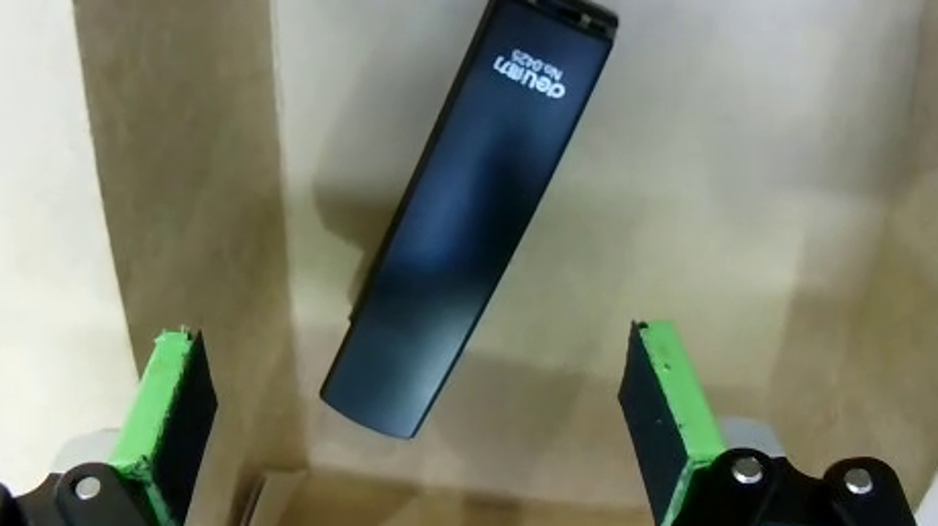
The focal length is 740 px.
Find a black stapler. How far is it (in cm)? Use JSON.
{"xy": [470, 208], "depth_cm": 16.8}
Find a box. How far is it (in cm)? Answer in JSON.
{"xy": [786, 23], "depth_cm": 17.1}
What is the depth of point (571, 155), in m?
0.200
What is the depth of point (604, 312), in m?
0.215
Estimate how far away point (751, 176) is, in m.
0.189
